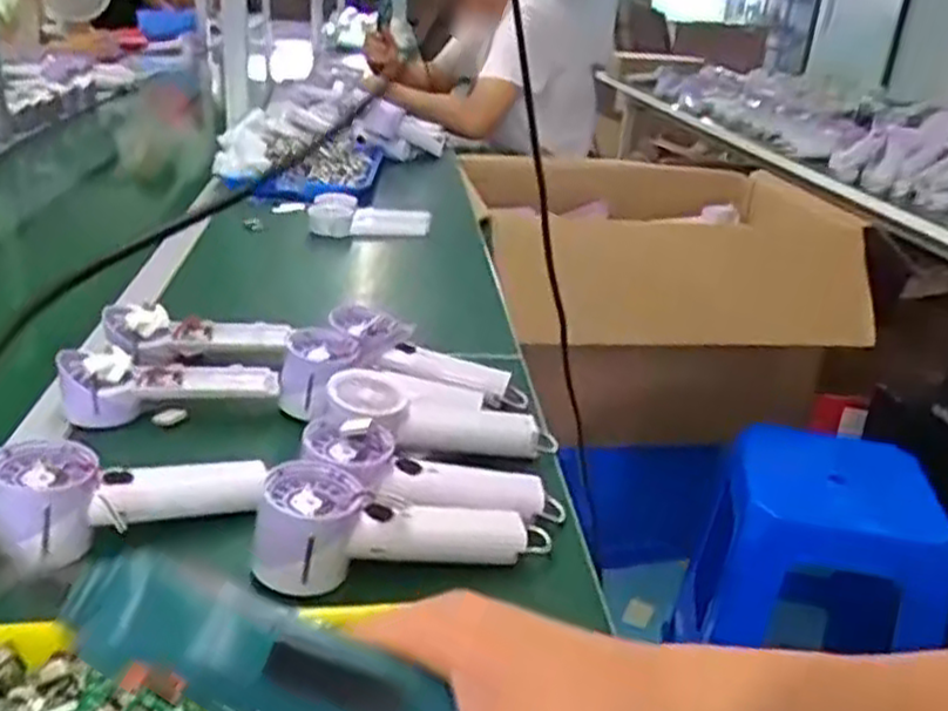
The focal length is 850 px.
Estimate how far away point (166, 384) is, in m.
0.706
